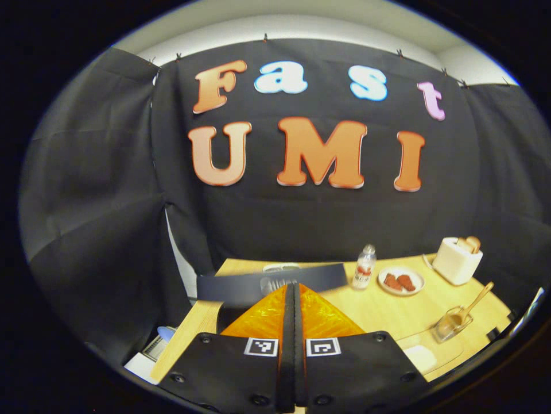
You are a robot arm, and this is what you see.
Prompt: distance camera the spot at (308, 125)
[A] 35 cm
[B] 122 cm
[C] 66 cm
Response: [C]

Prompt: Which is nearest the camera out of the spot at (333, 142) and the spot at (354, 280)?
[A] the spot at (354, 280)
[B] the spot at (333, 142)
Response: [A]

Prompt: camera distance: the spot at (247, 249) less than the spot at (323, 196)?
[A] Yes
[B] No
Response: [B]

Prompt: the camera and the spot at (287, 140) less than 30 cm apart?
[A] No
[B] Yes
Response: [A]

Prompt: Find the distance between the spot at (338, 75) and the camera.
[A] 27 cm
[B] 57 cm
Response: [B]

